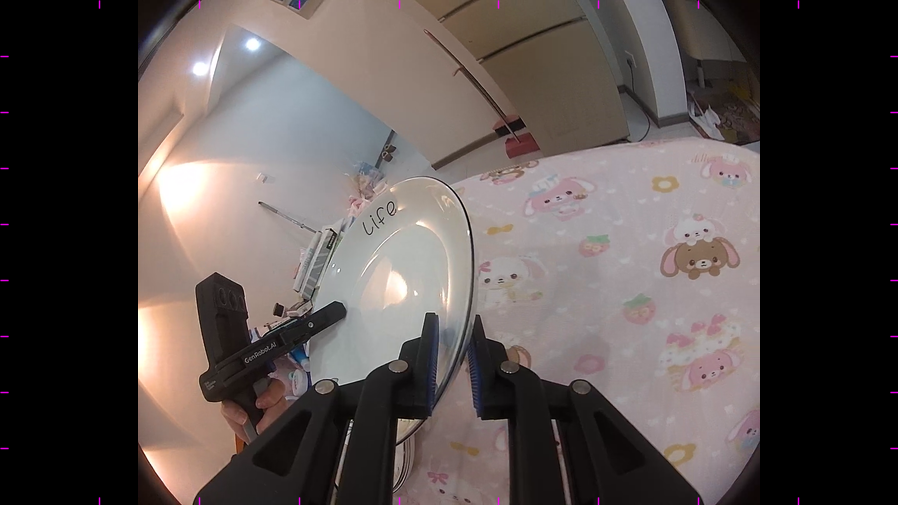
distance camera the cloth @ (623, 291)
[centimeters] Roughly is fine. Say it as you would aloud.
Seventeen centimetres.
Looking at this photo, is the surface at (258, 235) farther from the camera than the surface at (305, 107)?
No.
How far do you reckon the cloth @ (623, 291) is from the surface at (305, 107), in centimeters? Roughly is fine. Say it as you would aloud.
Three hundred thirty-four centimetres.
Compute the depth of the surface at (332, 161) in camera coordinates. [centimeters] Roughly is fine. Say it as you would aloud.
Two hundred forty-one centimetres.
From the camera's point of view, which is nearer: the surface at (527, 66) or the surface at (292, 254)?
The surface at (527, 66).
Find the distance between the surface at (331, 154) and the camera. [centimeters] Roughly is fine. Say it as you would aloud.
Two hundred forty centimetres.
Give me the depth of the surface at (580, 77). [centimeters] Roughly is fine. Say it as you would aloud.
Sixty-six centimetres.
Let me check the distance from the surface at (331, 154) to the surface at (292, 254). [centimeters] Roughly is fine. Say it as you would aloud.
One hundred twenty-nine centimetres.
